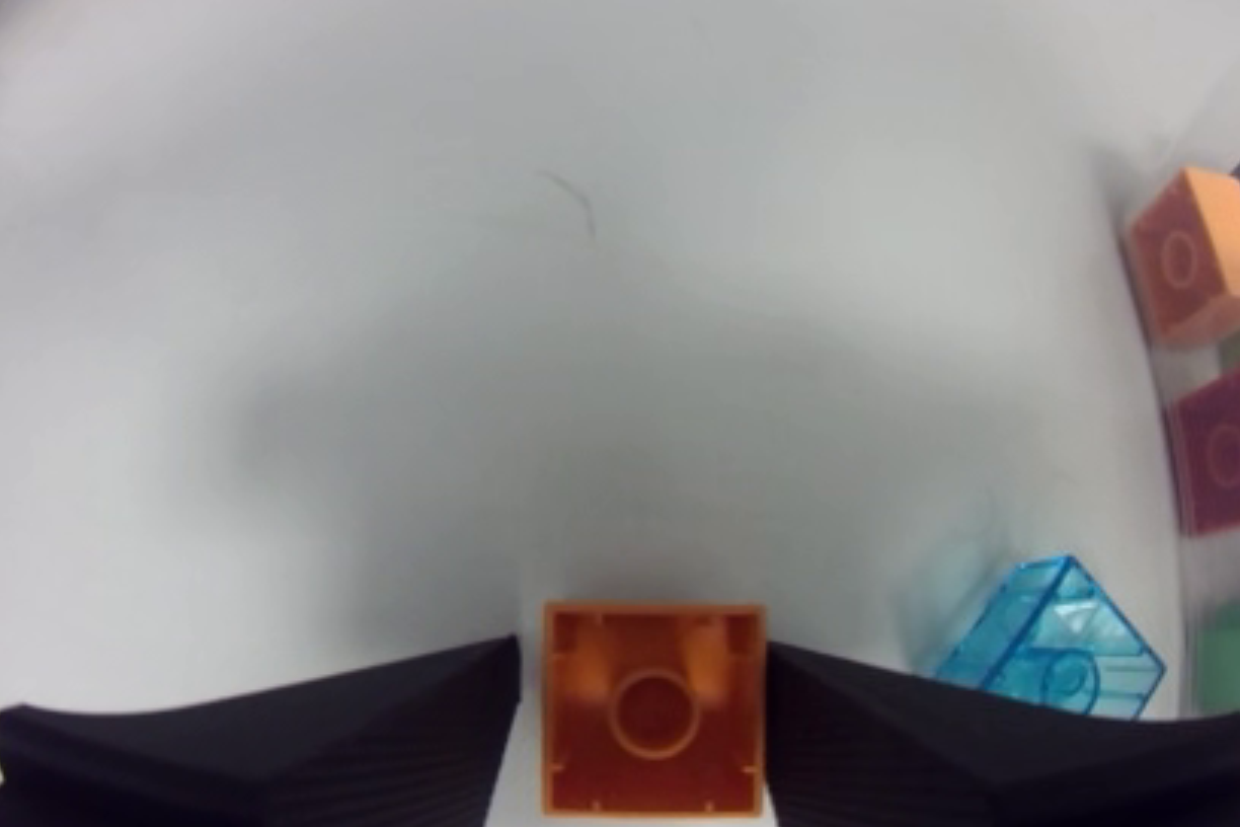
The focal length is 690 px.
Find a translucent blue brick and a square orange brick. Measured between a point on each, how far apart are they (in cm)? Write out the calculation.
Translucent blue brick: at (1053, 636), depth: about 9.8 cm
Square orange brick: at (654, 734), depth: about 11.0 cm
Difference in the image plane: about 6.8 cm
Depth difference = 11.0 - 9.8 = 1.2 cm
Distance = sqrt(difference in the image plane^2 + depth difference^2) = sqrt(6.8^2 + 1.2^2) = 6.9 cm
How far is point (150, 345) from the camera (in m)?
0.128
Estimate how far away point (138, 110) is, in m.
0.145
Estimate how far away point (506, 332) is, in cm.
12.8
